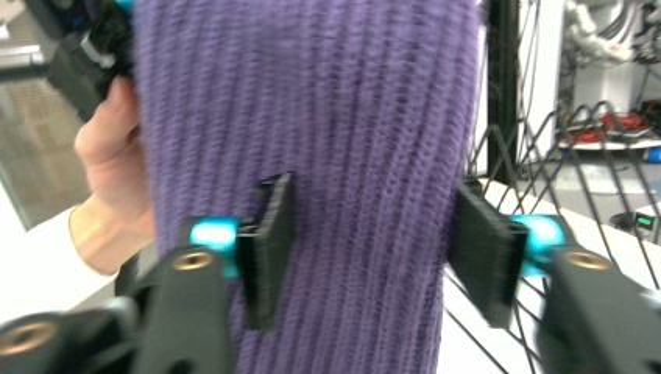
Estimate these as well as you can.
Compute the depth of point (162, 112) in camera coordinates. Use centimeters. I'd estimate 11.6 centimeters.
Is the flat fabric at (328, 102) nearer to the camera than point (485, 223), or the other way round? Looks like point (485, 223).
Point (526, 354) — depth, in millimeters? The camera is 273 millimeters from point (526, 354).
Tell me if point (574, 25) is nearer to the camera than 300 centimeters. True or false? true
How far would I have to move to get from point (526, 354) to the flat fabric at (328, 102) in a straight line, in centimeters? Roughly 28.2 centimeters.
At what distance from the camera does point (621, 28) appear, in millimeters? Roughly 2127 millimeters from the viewpoint.
